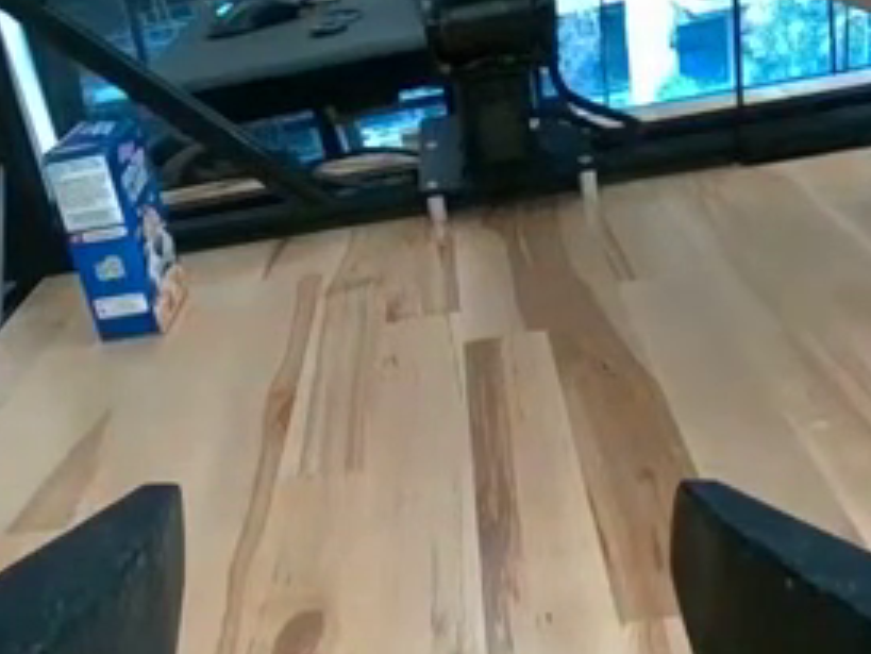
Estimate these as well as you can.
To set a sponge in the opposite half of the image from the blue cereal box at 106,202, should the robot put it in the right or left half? Right.
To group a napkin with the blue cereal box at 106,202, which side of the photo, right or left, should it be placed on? Left.
